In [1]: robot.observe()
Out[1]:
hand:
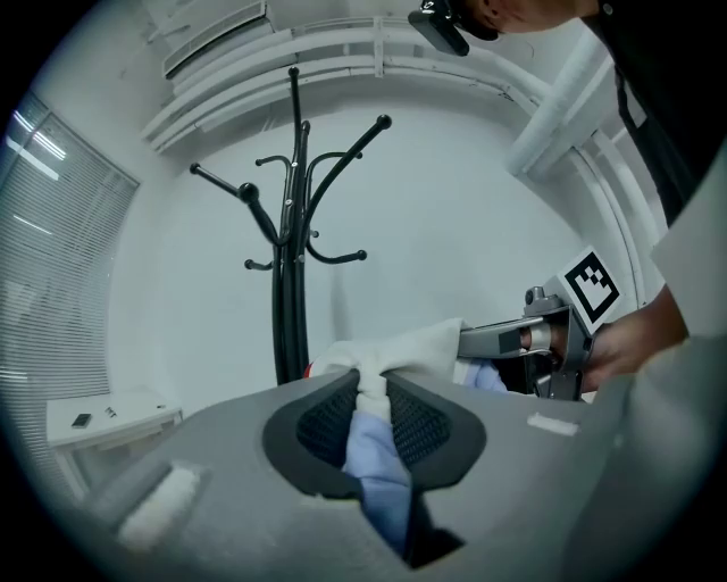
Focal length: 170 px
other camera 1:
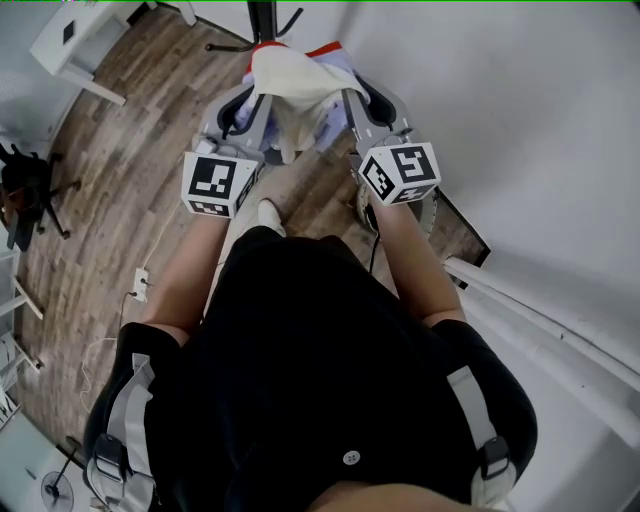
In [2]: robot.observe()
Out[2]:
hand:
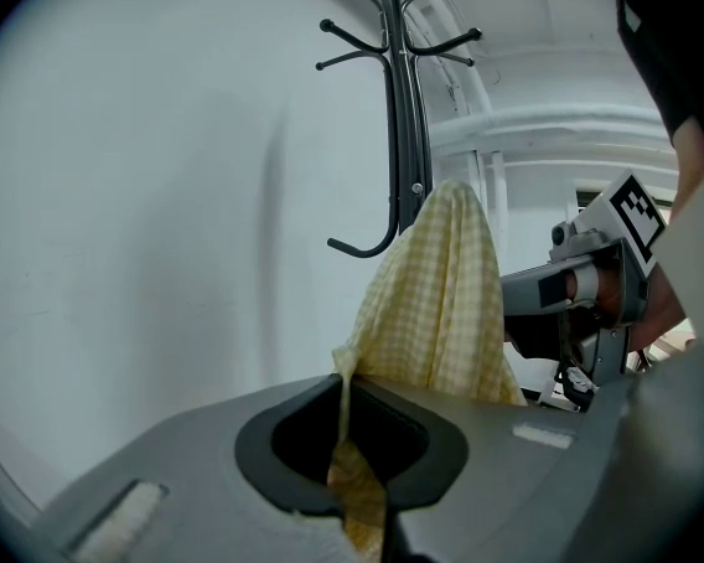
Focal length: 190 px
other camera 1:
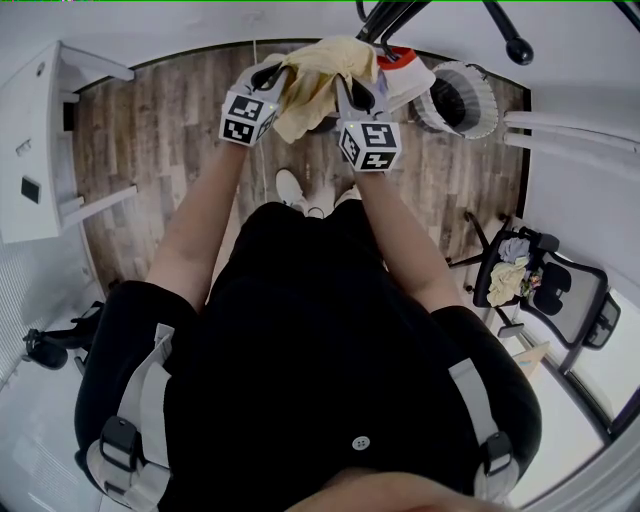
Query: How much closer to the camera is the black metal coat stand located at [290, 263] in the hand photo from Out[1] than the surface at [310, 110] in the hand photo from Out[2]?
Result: 280 millimeters.
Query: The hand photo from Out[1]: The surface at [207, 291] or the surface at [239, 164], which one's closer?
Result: The surface at [207, 291].
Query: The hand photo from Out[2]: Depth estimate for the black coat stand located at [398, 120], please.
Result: 200 millimeters.
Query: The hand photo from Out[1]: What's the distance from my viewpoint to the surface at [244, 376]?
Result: 597 millimeters.
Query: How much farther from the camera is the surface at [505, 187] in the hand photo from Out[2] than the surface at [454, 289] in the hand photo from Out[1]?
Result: 440 millimeters.
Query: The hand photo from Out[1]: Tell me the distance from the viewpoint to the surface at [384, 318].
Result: 625 millimeters.
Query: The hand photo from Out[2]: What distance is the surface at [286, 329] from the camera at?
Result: 552 millimeters.
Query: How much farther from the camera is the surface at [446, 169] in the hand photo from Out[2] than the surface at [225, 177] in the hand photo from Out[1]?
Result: 639 millimeters.
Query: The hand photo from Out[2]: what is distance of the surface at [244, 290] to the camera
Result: 449 millimeters.
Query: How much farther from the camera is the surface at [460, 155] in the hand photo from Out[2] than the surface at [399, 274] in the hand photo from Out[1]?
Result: 604 millimeters.
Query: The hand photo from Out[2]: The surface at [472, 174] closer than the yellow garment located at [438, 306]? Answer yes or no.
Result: No.
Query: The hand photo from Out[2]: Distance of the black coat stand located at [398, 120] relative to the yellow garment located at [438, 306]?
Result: 244 millimeters.
